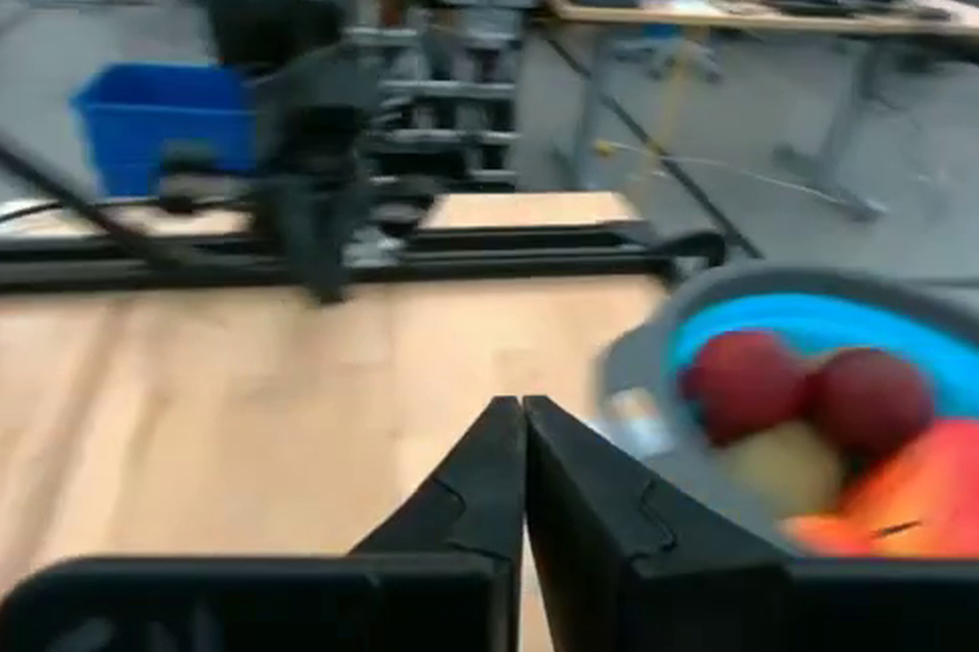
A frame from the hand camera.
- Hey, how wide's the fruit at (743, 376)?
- 0.046 m
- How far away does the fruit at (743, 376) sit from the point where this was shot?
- 0.273 m
